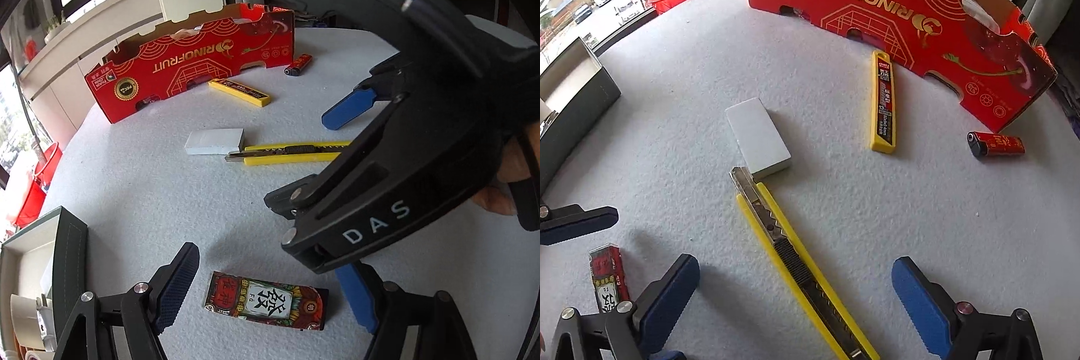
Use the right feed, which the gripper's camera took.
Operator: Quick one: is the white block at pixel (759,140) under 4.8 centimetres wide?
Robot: Yes
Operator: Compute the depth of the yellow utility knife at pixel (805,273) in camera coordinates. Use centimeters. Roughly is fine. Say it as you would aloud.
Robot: Ten centimetres
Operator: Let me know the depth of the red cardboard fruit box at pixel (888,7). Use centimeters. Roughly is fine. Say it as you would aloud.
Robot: Thirteen centimetres
